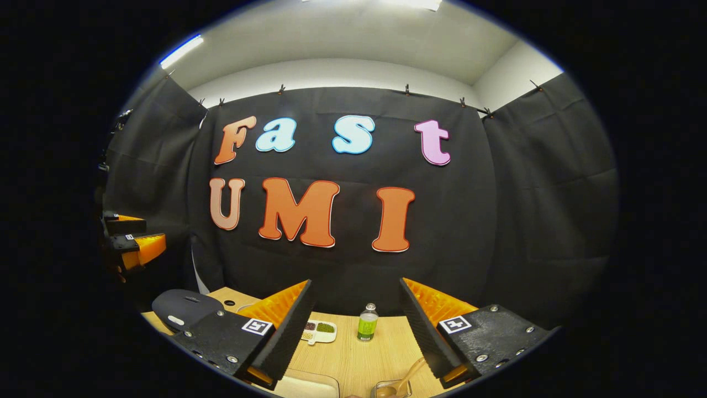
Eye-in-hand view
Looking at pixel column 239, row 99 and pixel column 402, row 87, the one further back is pixel column 402, row 87.
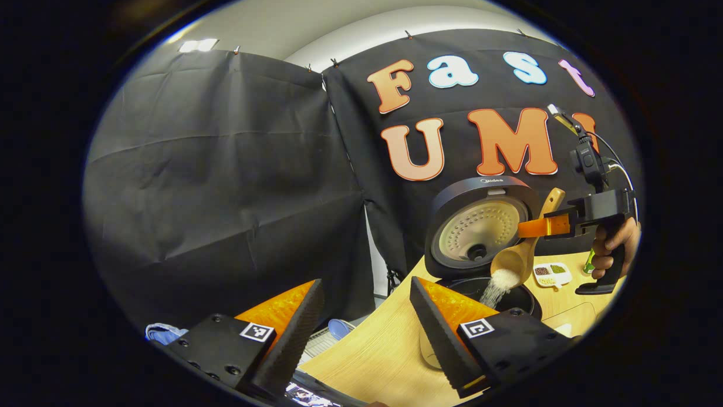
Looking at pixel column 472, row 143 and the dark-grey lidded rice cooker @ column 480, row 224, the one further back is pixel column 472, row 143.
